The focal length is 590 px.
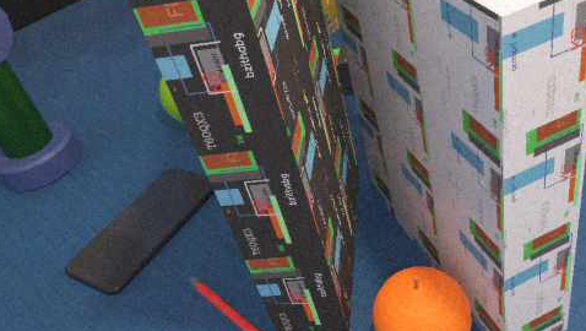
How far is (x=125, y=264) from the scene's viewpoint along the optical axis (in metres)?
0.56

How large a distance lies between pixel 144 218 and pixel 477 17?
0.43m

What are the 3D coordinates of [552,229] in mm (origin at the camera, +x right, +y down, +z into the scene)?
(151, 38, 328)

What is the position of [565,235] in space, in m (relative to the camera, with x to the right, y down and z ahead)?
(0.163, 0.042, 0.337)

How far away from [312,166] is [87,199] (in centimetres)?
37.0

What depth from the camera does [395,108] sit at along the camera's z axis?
0.40 metres

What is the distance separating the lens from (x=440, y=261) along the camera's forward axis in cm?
44.7

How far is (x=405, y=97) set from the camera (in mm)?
377

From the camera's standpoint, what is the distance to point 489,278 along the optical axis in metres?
0.36

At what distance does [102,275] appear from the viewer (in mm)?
552

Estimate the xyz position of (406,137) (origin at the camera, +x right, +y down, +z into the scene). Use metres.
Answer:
(0.081, -0.019, 0.407)

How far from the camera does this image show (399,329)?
38.0 centimetres

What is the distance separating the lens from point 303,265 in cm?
39.8

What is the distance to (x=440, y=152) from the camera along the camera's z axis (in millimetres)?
356
